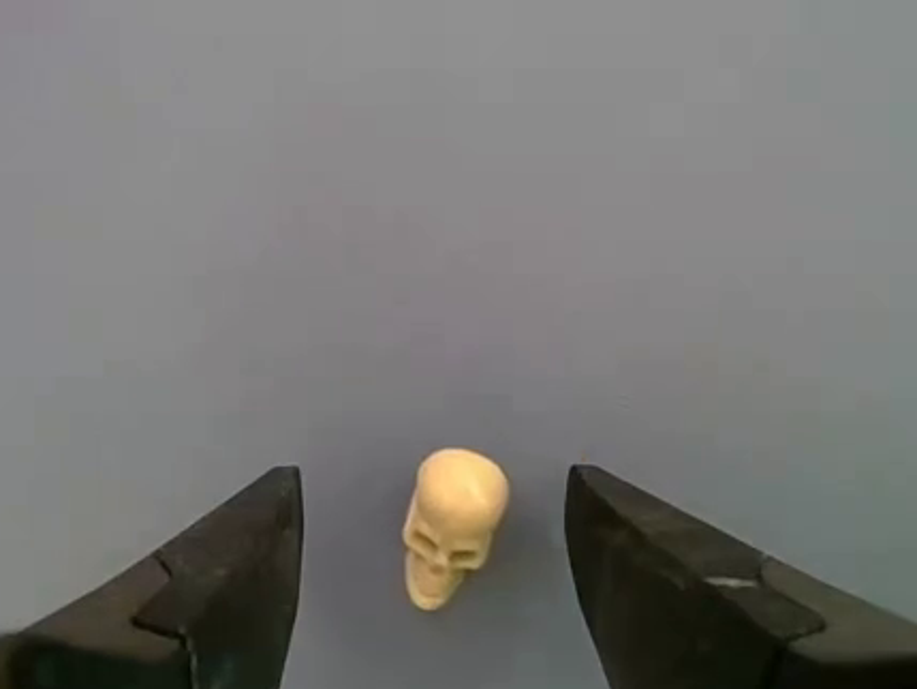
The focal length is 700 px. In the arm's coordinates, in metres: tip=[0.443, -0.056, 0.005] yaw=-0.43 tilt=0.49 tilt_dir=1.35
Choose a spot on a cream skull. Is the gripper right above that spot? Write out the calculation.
Cream skull: at (458, 499)
Spot straight below the gripper: (439, 504)
Offset right in the picture ≈ 0.003 m
Offset up in the picture ≈ 0.001 m
Picture right, in the arm's axes = (cos(yaw), sin(yaw)) = (cos(-0.43), sin(-0.43)) = (0.909, -0.417)
Picture up, in the arm's axes = (-sin(yaw), cos(yaw)) = (0.417, 0.909)
Move = offset right · picture right + offset up · picture up = 0.003 · (0.909, -0.417) + 0.001 · (0.417, 0.909) = (0.003, 0.000) m
Target = tip + move = (0.443, -0.056) + (0.003, 0.000) = (0.446, -0.056) m
Length of the move = √(0.003² + 0.000²) = 0.003 m
Lined up (within 0.02 m)? 0.003 < 0.02, so yes
